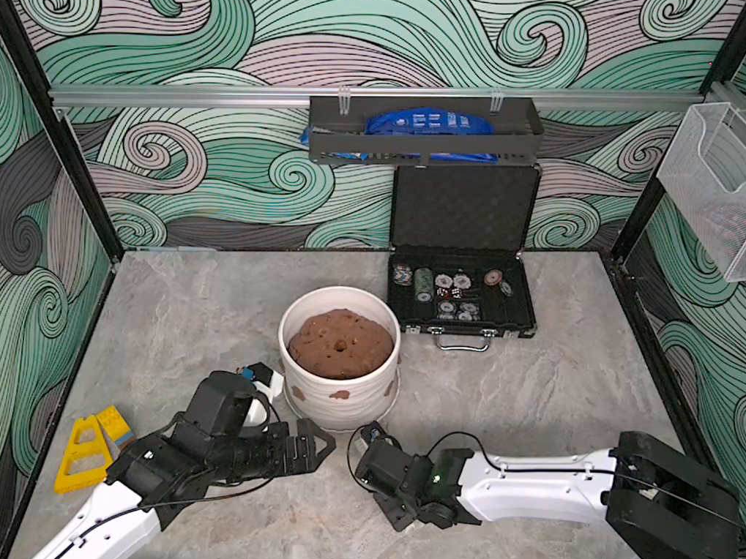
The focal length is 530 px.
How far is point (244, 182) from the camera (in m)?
1.141
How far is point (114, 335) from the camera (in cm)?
108.3
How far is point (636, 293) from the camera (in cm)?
122.0
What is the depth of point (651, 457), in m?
0.473
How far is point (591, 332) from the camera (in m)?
1.092
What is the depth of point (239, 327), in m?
1.099
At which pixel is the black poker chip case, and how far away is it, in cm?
(457, 269), 118.5 cm
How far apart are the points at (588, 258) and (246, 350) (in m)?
0.800
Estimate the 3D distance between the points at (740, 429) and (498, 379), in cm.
40.6
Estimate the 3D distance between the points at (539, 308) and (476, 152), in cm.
39.9
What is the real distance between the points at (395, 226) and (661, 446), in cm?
76.6
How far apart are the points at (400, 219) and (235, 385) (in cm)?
66.9
